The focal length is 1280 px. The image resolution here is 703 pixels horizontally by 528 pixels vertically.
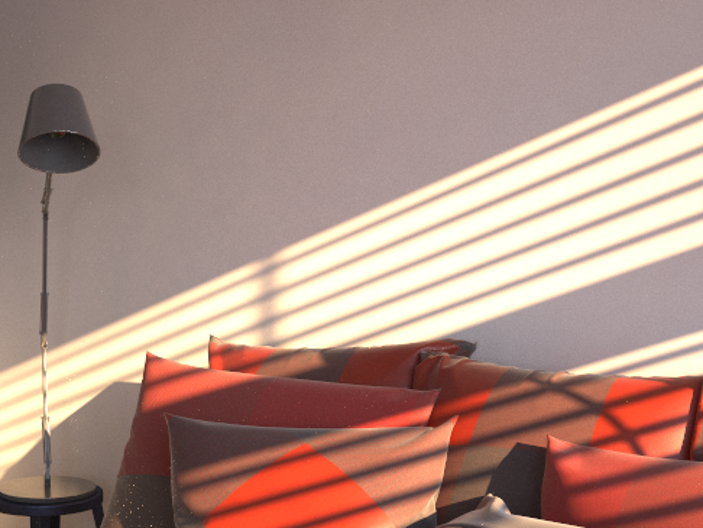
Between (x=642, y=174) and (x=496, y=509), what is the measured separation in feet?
3.01

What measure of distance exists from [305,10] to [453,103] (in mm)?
519

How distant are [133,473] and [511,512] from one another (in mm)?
859

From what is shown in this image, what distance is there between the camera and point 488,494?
8.38 feet

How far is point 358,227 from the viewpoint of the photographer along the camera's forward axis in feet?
10.8

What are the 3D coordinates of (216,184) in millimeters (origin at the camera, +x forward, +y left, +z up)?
(3575, 377, 220)

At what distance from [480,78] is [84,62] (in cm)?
138

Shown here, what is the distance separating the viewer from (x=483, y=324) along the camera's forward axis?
10.1 ft

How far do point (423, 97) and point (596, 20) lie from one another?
1.56 feet

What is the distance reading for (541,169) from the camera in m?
2.97

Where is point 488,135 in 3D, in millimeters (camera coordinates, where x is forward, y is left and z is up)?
(3055, -320, 300)

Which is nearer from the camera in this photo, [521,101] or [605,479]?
[605,479]

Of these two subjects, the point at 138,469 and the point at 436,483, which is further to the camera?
the point at 138,469

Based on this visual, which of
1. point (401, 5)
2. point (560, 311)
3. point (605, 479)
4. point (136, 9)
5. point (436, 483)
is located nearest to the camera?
point (605, 479)

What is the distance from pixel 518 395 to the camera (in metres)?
2.68

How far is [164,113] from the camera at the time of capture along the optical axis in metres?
3.68

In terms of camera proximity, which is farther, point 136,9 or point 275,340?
point 136,9

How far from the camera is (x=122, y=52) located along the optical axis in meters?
3.77

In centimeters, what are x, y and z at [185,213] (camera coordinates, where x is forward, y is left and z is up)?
(365, 47, 14)

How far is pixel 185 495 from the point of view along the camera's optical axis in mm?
2553

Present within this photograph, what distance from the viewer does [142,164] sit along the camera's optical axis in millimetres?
3745

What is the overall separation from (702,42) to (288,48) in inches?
44.0

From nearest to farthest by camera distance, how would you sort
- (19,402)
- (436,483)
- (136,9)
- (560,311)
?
(436,483)
(560,311)
(136,9)
(19,402)
